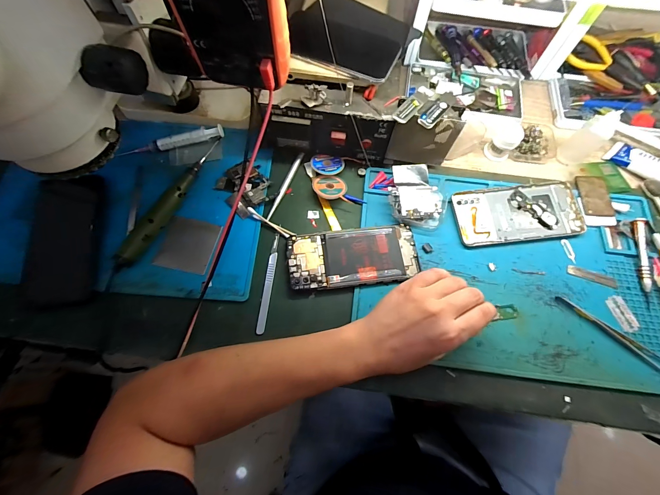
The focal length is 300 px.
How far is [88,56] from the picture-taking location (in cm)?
22.1

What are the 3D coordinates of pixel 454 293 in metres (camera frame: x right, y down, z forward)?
(0.120, 0.045, 0.294)

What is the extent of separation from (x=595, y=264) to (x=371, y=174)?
30.1 centimetres

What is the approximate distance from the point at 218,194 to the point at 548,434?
0.664 m

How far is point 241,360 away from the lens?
28.5 cm

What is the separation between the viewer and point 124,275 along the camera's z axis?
357 mm

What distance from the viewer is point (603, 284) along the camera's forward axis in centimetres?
36.8

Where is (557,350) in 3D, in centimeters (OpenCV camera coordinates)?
(25.3, 11.5, 33.7)

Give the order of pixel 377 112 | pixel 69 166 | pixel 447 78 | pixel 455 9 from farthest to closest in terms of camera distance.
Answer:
1. pixel 447 78
2. pixel 455 9
3. pixel 377 112
4. pixel 69 166

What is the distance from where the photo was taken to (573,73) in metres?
0.489

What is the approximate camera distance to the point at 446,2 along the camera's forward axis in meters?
0.429

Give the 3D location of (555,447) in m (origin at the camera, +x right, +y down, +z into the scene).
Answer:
(0.387, 0.343, 0.521)

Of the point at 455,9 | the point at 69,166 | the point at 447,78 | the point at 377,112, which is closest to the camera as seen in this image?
the point at 69,166

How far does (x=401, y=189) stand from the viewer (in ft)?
1.279

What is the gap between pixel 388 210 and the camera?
401 mm

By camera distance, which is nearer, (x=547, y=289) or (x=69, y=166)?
(x=69, y=166)

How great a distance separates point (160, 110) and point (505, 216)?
49.8 centimetres

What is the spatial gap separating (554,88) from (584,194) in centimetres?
19.7

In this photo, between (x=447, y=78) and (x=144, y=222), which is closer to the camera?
(x=144, y=222)

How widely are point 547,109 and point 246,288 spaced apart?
533mm

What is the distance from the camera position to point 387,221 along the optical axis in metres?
0.395

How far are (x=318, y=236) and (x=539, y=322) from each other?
0.276m

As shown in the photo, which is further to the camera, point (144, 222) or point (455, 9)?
point (455, 9)
